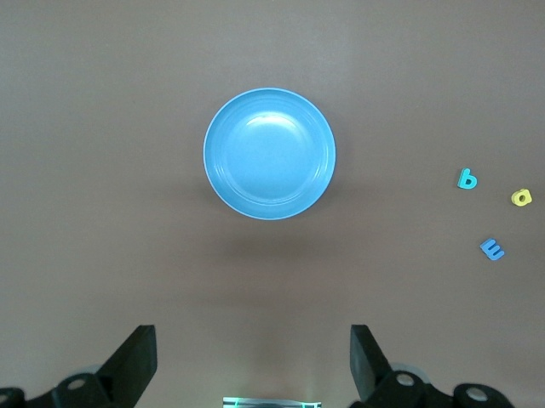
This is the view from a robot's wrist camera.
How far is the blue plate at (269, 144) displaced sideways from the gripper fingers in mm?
right: 1 mm
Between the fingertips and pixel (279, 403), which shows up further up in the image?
the fingertips
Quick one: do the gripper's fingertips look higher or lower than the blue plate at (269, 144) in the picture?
lower
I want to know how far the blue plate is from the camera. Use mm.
506 mm
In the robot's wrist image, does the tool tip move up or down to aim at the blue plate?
up
